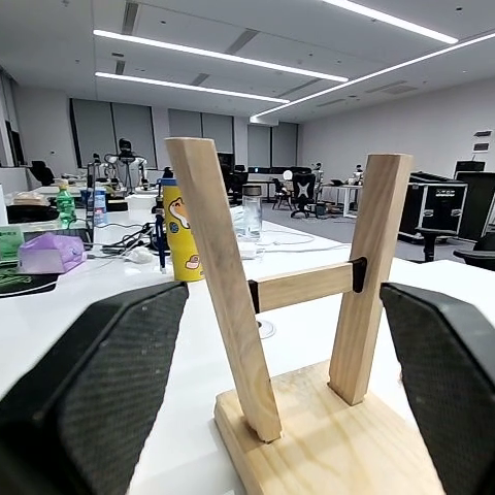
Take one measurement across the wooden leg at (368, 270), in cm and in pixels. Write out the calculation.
Actual size ≈ 21.5 cm
Edges: (343, 398), (391, 155)
Size in pixels = sqrt((391 - 343)^2 + (398 - 155)^2) = 248 px
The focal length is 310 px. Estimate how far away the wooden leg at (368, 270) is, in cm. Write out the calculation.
Distance = focal length * actual size / size in pixels = 310 * 21.5 / 248 = 26.9 cm
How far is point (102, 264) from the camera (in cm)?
75.7
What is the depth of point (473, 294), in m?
0.595
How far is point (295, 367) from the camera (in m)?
0.361
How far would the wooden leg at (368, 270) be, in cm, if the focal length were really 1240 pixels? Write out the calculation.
Distance = focal length * actual size / size in pixels = 1240 * 21.5 / 248 = 107.5 cm
